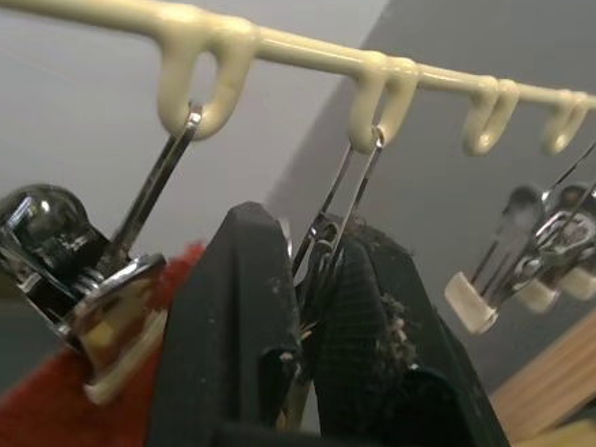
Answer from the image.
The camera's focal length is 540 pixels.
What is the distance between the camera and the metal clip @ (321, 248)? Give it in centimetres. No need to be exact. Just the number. 9
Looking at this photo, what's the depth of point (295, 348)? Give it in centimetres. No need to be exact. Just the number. 6
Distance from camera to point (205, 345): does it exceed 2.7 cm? Yes.
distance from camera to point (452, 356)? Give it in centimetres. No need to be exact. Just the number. 7
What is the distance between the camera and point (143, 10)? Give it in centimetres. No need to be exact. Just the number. 8
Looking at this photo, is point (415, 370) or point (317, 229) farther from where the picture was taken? point (317, 229)
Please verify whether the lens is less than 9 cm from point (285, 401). Yes.
